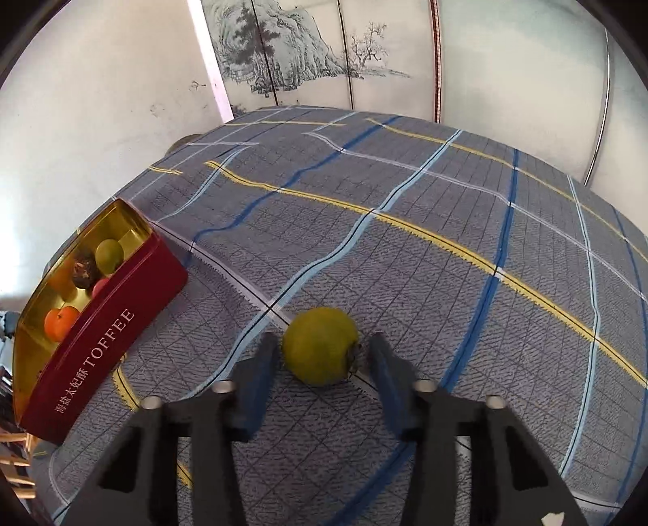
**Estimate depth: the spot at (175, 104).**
Depth: 113.6 centimetres.

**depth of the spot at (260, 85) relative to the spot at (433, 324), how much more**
About 96.3 centimetres further away.

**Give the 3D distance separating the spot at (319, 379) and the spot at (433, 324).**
Approximately 7.1 centimetres.

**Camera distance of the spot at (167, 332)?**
13.6 centimetres or so.

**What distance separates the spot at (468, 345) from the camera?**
I'd estimate 11.7 centimetres.

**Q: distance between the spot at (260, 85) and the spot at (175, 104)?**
Looks like 60.7 centimetres.

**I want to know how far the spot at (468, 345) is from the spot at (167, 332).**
I'd say 18.1 centimetres.

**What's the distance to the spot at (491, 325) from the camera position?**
Looks like 12.1 centimetres.

